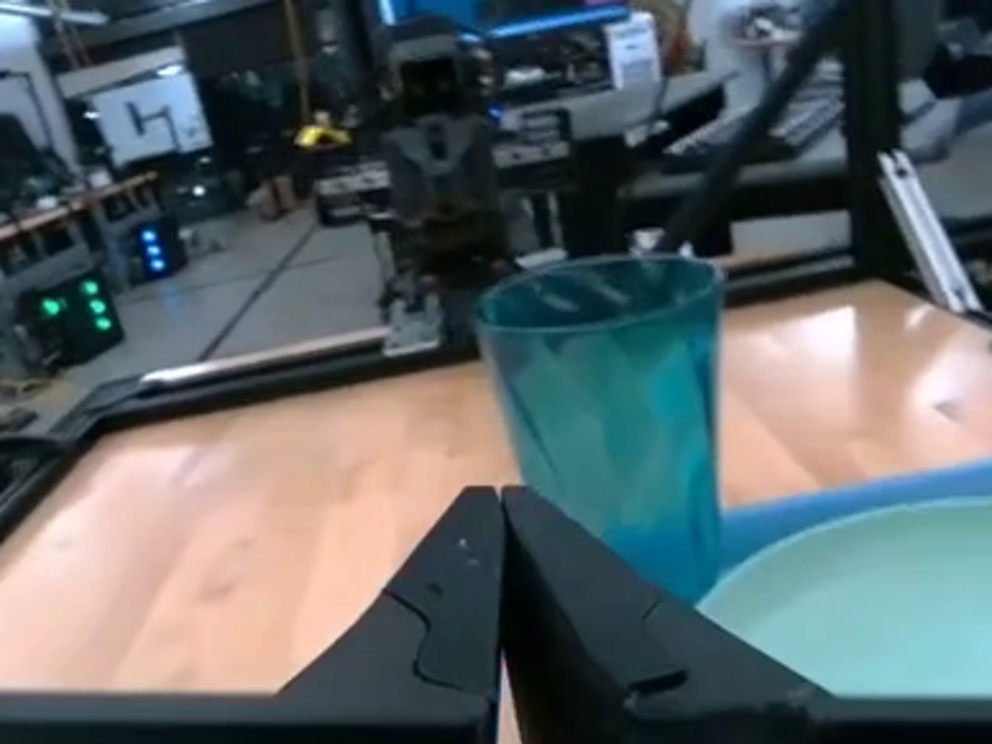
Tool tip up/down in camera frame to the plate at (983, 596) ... Down
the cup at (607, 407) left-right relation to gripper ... Right
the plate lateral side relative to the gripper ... Right
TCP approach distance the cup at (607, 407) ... 16.6 centimetres
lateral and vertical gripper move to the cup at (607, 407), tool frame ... 5.2 centimetres right, then 4.6 centimetres down
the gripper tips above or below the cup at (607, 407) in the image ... Below
